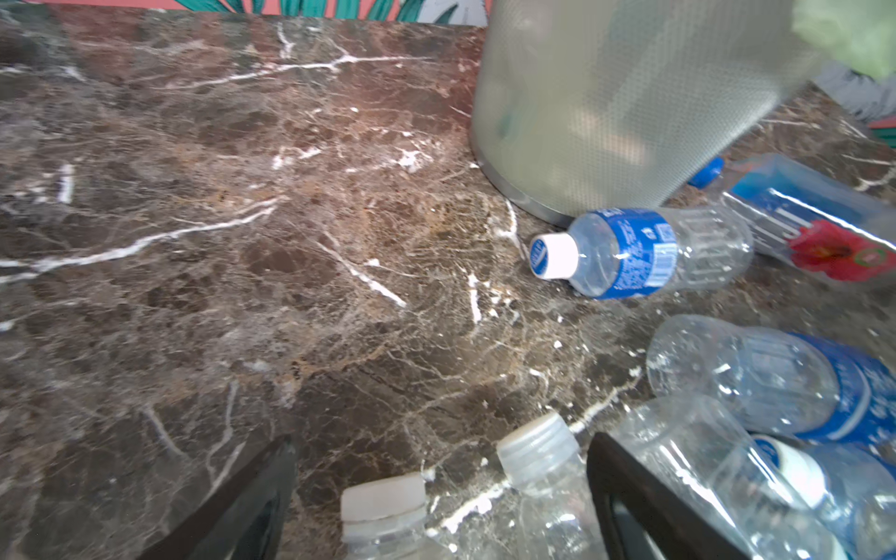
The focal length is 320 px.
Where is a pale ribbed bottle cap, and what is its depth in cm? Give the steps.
Location: (542, 444)
Edges: (503, 468), (569, 430)
Size in pixels = sqrt((569 - 503)^2 + (468 - 430)^2) = 76 px
Actual size: about 3.9 cm
Distance from the camera = focal length * actual size / size in pixels = 320 * 3.9 / 76 = 16.4 cm
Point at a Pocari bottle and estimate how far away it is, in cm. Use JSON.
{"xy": [798, 386], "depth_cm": 18.3}
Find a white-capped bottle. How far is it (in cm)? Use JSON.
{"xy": [558, 531], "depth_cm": 18.1}
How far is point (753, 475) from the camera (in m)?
0.15
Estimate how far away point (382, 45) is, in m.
0.39
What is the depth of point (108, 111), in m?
0.28
